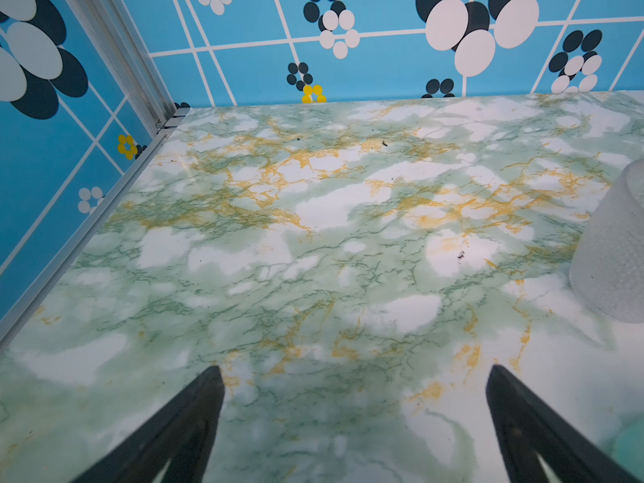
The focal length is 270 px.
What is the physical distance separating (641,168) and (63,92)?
1.719 feet

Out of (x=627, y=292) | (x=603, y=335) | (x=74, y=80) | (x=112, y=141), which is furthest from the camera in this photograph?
(x=112, y=141)

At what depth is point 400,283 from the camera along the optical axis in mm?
198

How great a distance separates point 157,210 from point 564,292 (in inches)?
13.79

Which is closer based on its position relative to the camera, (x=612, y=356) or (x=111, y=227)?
(x=612, y=356)

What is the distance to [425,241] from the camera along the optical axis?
21.6 centimetres

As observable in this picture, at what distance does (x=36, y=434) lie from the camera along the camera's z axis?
0.584ft

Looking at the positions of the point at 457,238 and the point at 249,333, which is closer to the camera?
the point at 249,333

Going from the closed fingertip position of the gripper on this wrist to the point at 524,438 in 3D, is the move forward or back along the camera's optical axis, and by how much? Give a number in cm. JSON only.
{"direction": "back", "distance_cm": 2.4}

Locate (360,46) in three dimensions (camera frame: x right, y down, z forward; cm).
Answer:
(5.5, -25.5, 35.8)

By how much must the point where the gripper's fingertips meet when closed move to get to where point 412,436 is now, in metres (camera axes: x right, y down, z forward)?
(0.039, 0.052, 0.049)

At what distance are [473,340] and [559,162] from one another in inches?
8.48

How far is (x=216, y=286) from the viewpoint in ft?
0.717

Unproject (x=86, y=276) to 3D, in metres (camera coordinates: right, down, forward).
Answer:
(-0.184, 0.025, 0.241)

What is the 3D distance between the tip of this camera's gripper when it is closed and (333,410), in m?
0.077

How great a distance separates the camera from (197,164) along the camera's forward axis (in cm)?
31.9

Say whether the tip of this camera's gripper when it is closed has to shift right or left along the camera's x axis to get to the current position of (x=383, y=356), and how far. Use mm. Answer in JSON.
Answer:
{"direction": "right", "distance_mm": 29}

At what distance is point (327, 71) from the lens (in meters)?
0.385

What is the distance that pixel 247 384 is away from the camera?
6.86 inches

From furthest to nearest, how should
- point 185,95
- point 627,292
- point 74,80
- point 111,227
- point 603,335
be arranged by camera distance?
point 185,95, point 74,80, point 111,227, point 603,335, point 627,292

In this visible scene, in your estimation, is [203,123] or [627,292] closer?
[627,292]

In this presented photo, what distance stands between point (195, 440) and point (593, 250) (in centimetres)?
21.6

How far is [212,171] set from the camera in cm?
30.7

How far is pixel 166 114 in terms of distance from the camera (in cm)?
43.4

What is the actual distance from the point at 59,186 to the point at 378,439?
0.394 m

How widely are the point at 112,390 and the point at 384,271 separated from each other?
185mm

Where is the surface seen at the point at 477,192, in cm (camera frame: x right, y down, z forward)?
(14.9, -4.3, 24.0)
